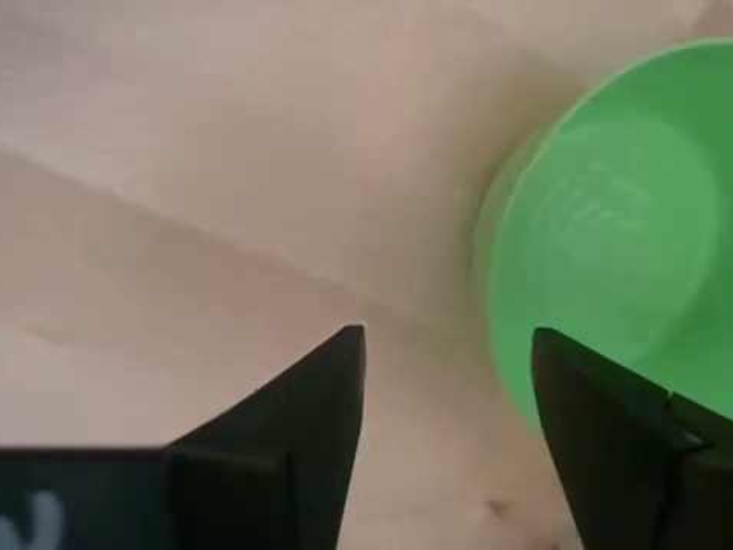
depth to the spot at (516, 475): 7.6 in
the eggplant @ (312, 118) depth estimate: no eggplant in view
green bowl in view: true
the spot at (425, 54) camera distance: 5.9 in
